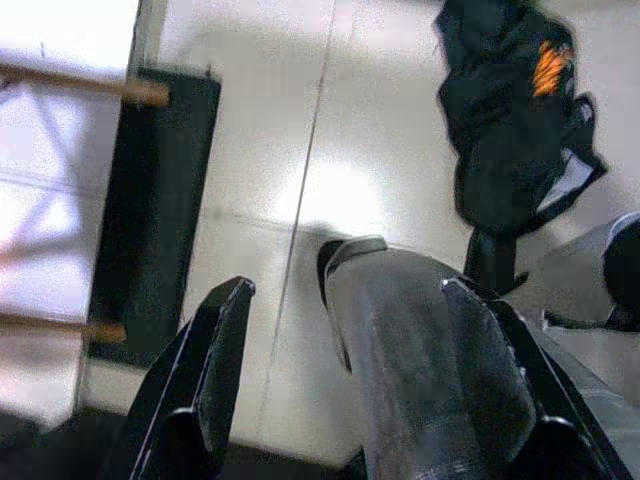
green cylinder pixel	green cylinder not found
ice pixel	not in frame
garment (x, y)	(x=515, y=109)
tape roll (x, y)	tape roll not found
